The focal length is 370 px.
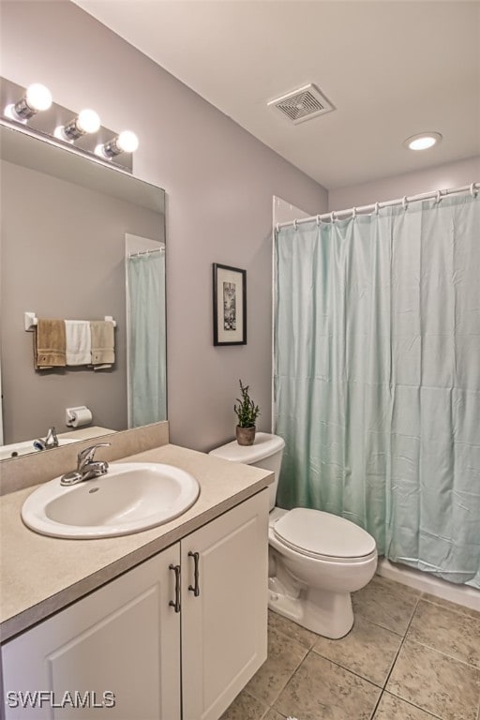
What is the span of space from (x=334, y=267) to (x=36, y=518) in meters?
1.85

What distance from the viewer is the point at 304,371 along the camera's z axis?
224 cm

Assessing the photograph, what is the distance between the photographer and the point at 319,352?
219 cm

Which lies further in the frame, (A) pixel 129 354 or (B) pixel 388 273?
(B) pixel 388 273

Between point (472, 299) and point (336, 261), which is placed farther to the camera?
point (336, 261)

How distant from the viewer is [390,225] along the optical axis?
6.26 ft

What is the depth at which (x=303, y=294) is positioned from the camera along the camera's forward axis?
224 cm

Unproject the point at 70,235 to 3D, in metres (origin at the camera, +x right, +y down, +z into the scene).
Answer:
(-0.58, -0.43, 1.27)

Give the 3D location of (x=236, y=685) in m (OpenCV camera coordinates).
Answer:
(-0.01, 1.06, 1.20)

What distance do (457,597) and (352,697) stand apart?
0.83 metres

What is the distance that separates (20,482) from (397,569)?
76.0 inches

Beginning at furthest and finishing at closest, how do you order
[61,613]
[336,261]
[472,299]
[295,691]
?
1. [336,261]
2. [472,299]
3. [295,691]
4. [61,613]

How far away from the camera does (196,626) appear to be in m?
1.02

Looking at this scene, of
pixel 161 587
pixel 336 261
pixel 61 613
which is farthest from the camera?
pixel 336 261

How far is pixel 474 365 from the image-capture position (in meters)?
1.72

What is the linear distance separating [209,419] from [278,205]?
1428 mm

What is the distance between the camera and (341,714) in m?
1.29

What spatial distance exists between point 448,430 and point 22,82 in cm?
218

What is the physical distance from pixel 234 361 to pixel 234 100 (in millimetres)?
1302

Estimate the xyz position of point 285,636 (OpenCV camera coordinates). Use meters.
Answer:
(0.20, 1.23, 1.64)

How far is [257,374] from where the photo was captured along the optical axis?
2.25m

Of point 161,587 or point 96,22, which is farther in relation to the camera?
point 96,22

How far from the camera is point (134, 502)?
1271 mm
